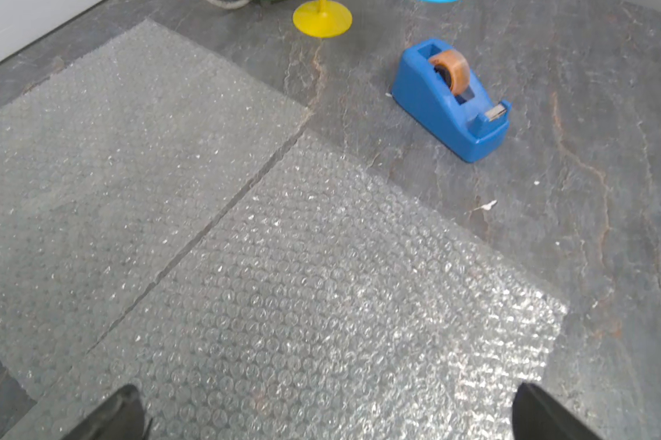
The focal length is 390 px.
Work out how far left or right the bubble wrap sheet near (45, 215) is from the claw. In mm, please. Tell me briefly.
About 230 millimeters left, I think.
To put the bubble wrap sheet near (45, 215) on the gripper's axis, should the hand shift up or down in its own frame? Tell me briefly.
It's down.
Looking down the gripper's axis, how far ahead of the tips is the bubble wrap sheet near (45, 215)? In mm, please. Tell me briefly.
Estimated 209 millimeters.
